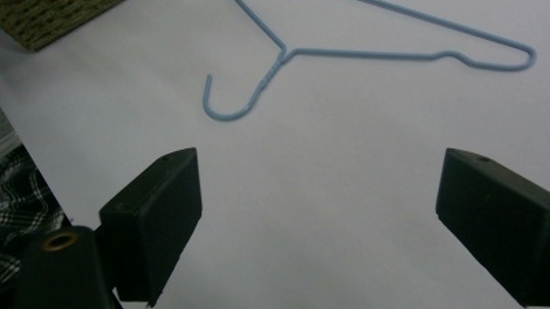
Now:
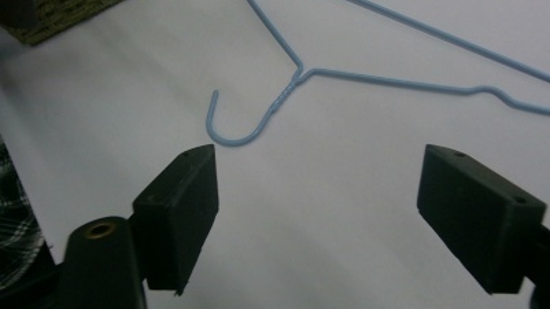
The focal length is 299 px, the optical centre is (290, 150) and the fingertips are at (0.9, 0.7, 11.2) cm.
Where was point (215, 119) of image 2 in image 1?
[211, 98]
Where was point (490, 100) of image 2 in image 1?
[452, 63]
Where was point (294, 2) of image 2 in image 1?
out of view
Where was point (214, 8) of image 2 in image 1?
[202, 5]
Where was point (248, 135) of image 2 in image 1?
[241, 109]
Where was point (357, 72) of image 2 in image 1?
[334, 48]
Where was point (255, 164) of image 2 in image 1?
[249, 133]
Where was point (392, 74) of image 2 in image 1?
[366, 48]
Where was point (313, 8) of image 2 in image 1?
out of view
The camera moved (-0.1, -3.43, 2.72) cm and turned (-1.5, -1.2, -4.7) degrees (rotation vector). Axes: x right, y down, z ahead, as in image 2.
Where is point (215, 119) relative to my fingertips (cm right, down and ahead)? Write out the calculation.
Same point in image 1: (211, 98)
Lens distortion: small
Without the rotation = (211, 98) rotated by (1.5, 1.2, 4.7) degrees = (222, 84)
Shift in y = 84 - 119 = -35 px
Pixels from centre = 84 - 150 = -66 px
Depth = (focal length * move down - pixels from centre * move ahead) / shift = (299 * (-3.43) - (-66) * 2.72) / (-35) = (-1025.57 - (-179.52)) / (-35) = -846.05 / (-35) = 24.2 cm
Right of the camera = (x - centre x) * depth / focal length = (215 - 290) * 24.2 / 299 = -6.1 cm
Down from the camera = (y - centre y) * depth / focal length = (119 - 150) * 24.2 / 299 = -2.5 cm
Offset = (right, down, depth) - fingertips = (-6.1, -2.5, 24.2) - (0.9, 0.7, 11.2) = (-7.0, -3.2, 13.0) cm
Between the fingers? no
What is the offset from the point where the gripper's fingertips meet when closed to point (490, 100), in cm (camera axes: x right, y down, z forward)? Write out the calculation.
Same point in image 1: (452, 63)
Lens distortion: small
Without the rotation = (452, 63) rotated by (1.5, 1.2, 4.7) degrees = (469, 67)
Shift in y = 67 - 100 = -33 px
Pixels from centre = 67 - 150 = -83 px
Depth = (focal length * move down - pixels from centre * move ahead) / shift = (299 * (-3.43) - (-83) * 2.72) / (-33) = (-1025.57 - (-225.76)) / (-33) = -799.81 / (-33) = 24.2 cm
Right of the camera ~ 16.4 cm
Down from the camera ~ -4.1 cm
Offset = (right, down, depth) - fingertips = (16.4, -4.1, 24.2) - (0.9, 0.7, 11.2) = (15.5, -4.8, 13.0) cm
Between the fingers? no
